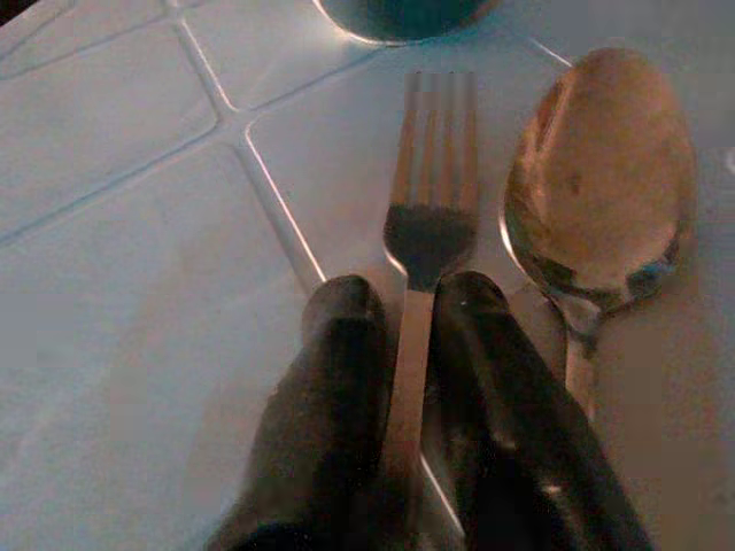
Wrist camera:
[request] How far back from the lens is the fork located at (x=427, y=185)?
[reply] 12.1 cm or so.
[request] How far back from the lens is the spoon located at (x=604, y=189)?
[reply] 9.9 cm or so.
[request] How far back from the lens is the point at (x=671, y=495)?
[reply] 7.6 cm or so.
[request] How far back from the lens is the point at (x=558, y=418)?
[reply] 6.1 cm or so.
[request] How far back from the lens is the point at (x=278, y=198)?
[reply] 12.3 cm or so.
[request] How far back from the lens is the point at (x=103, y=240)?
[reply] 12.3 cm or so.
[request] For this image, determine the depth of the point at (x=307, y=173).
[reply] Somewhere near 12.6 cm.
